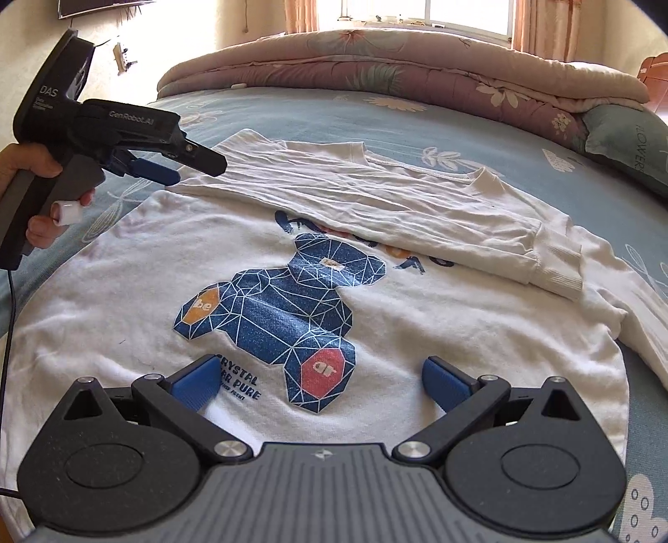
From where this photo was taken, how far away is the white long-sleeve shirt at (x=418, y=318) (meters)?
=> 0.167
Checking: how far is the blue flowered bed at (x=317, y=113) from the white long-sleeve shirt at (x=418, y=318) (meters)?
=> 0.497
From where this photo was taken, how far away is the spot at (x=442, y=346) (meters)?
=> 0.153
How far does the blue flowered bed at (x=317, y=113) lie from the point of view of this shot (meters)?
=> 0.521
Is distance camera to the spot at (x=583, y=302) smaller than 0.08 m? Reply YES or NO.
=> NO.
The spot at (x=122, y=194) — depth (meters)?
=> 0.300
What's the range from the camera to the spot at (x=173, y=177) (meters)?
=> 0.279
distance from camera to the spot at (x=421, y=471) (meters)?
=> 0.051
